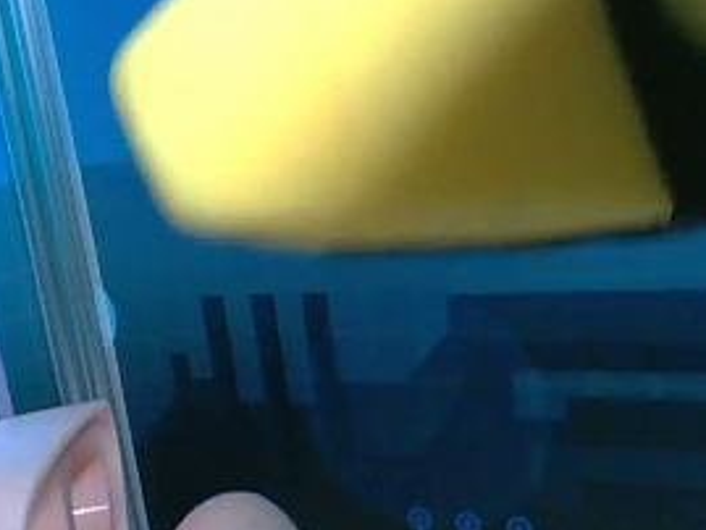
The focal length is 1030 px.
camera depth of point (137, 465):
83.4 centimeters
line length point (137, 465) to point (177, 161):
78.6 centimeters
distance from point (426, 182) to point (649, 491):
61.7 centimeters
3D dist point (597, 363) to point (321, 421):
20.5 centimeters
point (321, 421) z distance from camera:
74.9 centimeters
